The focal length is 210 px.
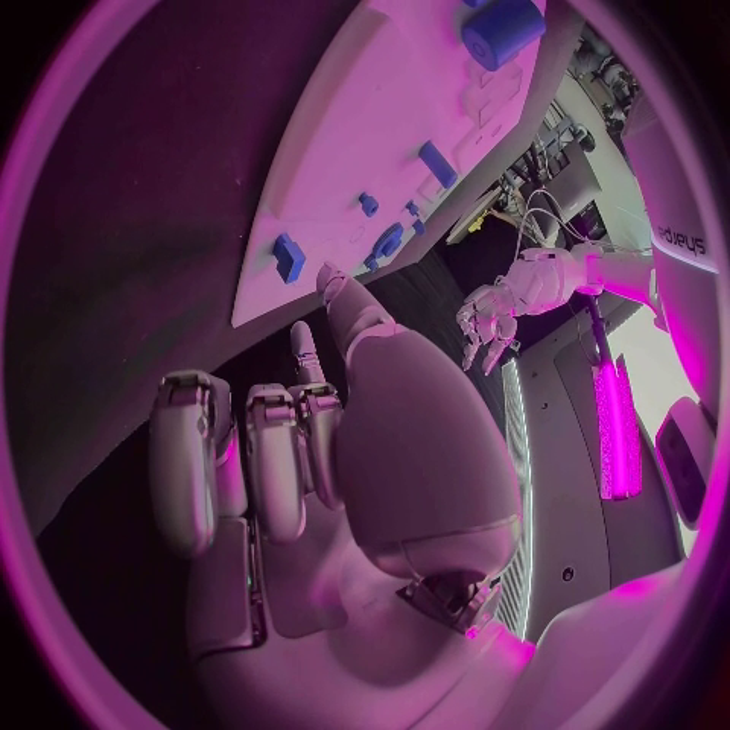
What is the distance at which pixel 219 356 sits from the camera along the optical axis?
0.692 feet

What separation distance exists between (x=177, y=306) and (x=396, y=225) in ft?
0.941

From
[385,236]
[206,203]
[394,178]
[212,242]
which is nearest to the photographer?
[206,203]

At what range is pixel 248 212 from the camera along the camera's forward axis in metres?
0.103

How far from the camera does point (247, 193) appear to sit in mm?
92

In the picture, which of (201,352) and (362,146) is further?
(201,352)

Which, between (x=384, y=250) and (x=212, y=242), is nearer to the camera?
(x=212, y=242)

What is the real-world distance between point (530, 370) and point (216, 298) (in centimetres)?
325.5

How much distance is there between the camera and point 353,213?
161 mm

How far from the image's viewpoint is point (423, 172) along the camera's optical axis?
19.7cm

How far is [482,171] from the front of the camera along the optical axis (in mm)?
338

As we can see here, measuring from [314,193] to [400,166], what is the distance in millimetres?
88

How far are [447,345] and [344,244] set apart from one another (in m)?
1.598

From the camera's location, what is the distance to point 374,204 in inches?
5.55

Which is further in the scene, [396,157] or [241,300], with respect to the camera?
[241,300]

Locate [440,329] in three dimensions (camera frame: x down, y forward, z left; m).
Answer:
(-0.249, 1.653, -0.687)

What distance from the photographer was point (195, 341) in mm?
150

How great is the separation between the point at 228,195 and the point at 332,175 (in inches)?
2.41

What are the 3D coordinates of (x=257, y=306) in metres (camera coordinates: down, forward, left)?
(-0.048, 0.189, 0.103)

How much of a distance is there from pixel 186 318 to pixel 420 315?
152.6 cm

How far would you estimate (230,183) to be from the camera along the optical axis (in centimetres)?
7.8

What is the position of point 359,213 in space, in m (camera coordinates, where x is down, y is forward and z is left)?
(-0.112, 0.169, 0.000)

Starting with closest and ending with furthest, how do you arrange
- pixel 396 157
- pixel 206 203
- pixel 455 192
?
1. pixel 206 203
2. pixel 396 157
3. pixel 455 192
